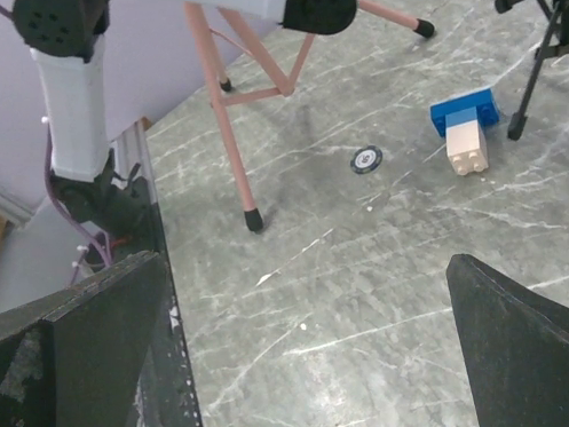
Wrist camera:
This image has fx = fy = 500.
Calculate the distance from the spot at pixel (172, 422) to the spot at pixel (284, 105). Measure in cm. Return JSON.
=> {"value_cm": 44.9}
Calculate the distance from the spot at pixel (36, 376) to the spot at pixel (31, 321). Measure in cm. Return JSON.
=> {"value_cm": 1.0}
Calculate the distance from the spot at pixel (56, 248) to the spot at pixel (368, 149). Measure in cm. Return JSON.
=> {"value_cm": 57.6}
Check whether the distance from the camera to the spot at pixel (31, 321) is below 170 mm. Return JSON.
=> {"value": true}
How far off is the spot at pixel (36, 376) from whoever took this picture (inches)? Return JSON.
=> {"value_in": 3.5}
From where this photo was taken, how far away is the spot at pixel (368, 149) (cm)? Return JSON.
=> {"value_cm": 58.6}
